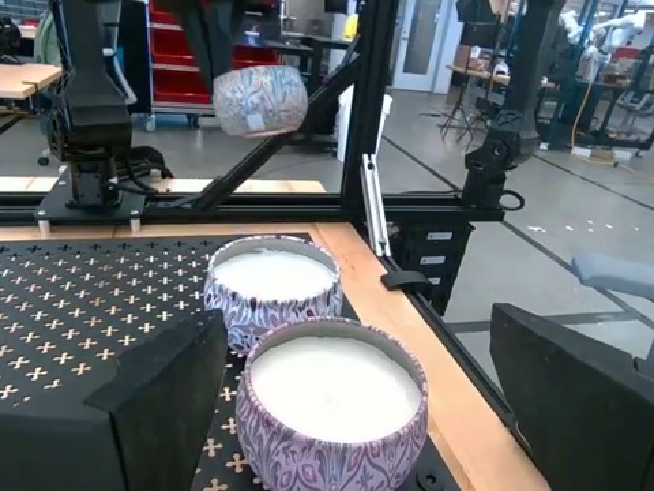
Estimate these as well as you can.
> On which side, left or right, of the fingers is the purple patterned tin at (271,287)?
left
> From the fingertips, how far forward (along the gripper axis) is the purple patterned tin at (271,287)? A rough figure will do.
81 mm
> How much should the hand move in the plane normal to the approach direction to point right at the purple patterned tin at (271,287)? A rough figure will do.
33 mm left and 27 mm down
